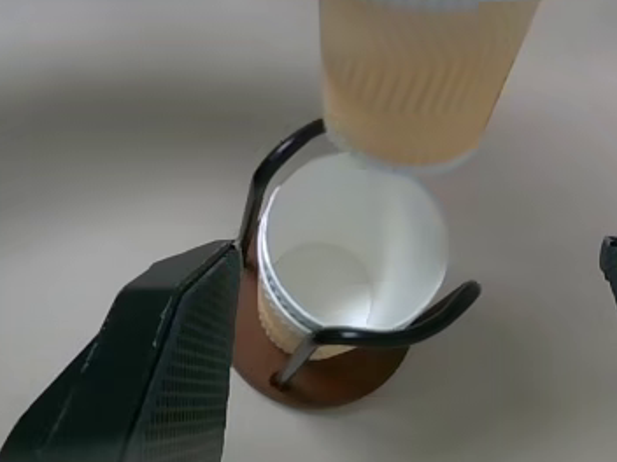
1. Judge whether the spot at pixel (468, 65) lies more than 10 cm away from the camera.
Yes
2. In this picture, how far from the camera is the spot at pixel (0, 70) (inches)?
Around 14.8 in.
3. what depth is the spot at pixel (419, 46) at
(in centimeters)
It's 17.2 cm away.
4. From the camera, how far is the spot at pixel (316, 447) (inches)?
Roughly 12.9 in.
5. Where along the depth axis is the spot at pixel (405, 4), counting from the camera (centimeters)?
Around 16.2 cm.
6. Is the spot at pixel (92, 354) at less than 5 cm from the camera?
No
